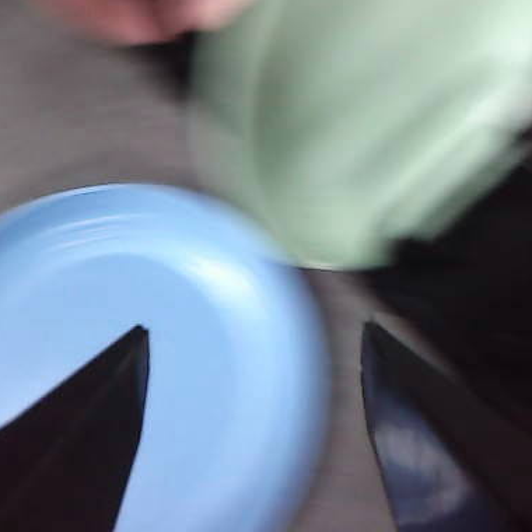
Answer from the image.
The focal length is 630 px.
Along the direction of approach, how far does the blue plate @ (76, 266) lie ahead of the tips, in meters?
approximately 0.192 m
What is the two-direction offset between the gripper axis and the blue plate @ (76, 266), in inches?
3.7 in left, then 3.3 in down
